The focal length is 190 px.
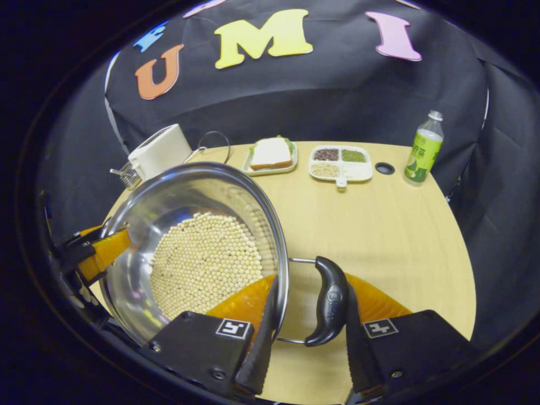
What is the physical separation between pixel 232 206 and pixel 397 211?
313 mm

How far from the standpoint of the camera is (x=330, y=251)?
0.939ft

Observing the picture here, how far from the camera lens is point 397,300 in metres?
0.185

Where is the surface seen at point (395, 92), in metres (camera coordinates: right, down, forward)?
(0.412, -0.459, 0.408)

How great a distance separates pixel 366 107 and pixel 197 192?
637 mm

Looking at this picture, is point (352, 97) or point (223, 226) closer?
point (223, 226)

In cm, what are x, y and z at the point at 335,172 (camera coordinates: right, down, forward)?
(15.6, -8.4, 40.9)

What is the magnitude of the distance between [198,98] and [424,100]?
2.913 feet

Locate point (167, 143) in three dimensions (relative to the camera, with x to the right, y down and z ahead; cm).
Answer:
(-37.3, -23.2, 53.1)

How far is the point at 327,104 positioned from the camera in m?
0.543

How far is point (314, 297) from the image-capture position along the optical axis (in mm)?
229

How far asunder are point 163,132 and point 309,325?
724 millimetres

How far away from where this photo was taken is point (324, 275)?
10.8 cm

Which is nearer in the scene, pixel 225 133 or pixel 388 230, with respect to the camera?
pixel 388 230

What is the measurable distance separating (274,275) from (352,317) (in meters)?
0.077

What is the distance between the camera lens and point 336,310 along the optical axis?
8.5 centimetres

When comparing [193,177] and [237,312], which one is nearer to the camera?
[237,312]

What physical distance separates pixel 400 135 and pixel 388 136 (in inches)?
2.02

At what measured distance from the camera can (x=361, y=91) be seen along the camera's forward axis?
0.460 metres

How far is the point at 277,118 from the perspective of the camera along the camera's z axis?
0.632 meters

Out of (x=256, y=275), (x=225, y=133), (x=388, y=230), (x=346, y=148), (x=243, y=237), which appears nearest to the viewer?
(x=256, y=275)

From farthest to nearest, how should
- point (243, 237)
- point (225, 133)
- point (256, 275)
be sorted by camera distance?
1. point (225, 133)
2. point (243, 237)
3. point (256, 275)

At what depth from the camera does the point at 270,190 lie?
0.431 metres
